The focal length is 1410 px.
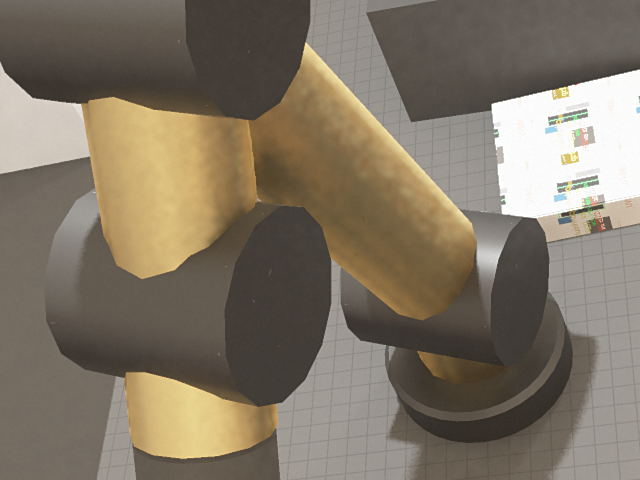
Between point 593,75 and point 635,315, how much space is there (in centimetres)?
21.3

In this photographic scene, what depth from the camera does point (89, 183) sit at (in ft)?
7.514

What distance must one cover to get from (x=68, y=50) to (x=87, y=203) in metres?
0.112

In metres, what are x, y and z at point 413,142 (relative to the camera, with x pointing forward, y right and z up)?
(1.111, 0.074, 0.077)

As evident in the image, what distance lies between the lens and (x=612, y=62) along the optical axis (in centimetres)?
104.9

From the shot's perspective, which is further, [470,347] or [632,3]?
[632,3]

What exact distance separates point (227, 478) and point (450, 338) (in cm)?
23.3

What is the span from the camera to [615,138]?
100.4 cm

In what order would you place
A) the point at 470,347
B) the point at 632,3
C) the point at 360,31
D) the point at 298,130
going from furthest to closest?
the point at 360,31 > the point at 632,3 > the point at 470,347 > the point at 298,130

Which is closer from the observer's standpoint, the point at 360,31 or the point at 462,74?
the point at 462,74

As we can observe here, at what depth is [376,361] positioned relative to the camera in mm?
988

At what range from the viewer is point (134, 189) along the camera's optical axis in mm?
599

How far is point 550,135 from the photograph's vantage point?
3.369 feet

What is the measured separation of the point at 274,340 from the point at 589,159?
43.1cm

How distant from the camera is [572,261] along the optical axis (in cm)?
98.6

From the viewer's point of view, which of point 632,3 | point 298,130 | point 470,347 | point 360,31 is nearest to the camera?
point 298,130

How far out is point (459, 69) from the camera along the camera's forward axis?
107.4cm

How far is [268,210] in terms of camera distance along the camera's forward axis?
0.626m

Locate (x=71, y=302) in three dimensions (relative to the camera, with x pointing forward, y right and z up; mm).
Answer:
(644, -114, -29)

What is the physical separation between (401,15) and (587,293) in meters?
0.248

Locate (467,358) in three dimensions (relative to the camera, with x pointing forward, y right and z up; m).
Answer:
(0.861, 0.090, -0.072)

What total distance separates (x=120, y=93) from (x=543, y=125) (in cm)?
52.5

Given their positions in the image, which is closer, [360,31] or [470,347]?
[470,347]
